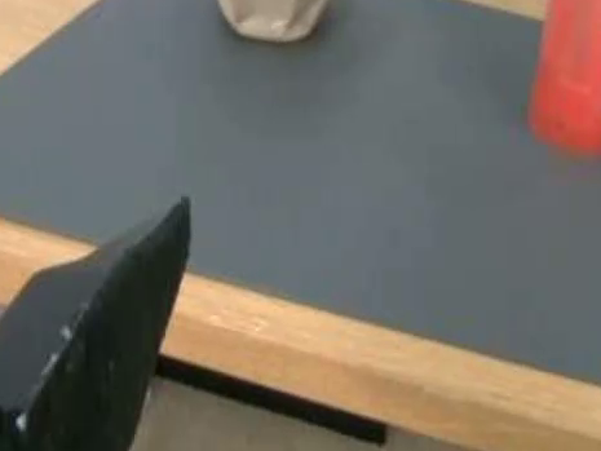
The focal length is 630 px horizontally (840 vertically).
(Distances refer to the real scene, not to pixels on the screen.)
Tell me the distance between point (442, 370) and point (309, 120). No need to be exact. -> About 0.17 m
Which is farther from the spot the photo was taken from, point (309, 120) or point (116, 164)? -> Point (309, 120)
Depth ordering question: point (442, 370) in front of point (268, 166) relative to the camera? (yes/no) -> Yes
